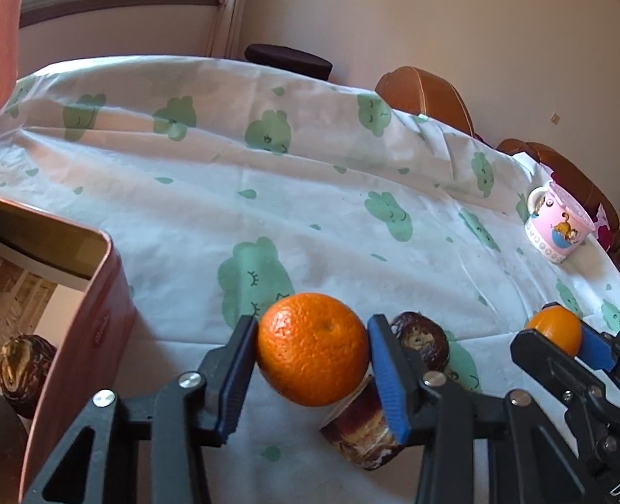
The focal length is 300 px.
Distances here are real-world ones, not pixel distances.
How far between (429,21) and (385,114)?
2215 millimetres

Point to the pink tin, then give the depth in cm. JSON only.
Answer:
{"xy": [101, 314], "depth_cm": 8.9}

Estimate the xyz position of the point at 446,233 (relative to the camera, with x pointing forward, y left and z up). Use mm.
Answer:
(264, -130, 17)

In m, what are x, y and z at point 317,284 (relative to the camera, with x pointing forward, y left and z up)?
(0.177, -0.004, -0.019)

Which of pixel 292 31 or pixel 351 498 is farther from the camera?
pixel 292 31

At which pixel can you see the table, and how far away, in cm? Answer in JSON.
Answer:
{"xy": [233, 206], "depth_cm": 19.8}

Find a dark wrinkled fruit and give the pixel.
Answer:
(419, 341)

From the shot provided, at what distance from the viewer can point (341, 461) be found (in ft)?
0.356

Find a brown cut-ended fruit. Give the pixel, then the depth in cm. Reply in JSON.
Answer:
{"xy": [363, 426], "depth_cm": 9.7}

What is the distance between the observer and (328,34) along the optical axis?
1846mm

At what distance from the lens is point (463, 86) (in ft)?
6.287

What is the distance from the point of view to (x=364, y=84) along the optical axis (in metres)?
2.084

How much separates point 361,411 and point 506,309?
188 mm

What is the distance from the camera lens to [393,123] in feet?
1.012

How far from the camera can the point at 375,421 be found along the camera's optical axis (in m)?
0.098

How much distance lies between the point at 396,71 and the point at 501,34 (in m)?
1.222

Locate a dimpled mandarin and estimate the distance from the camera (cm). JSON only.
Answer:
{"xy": [314, 348], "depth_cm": 9.9}

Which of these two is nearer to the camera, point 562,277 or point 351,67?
point 562,277

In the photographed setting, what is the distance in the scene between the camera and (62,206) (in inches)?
5.93

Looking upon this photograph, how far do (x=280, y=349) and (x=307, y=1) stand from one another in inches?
97.90

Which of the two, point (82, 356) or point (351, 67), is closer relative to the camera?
point (82, 356)

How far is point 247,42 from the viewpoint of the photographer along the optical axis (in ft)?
6.275
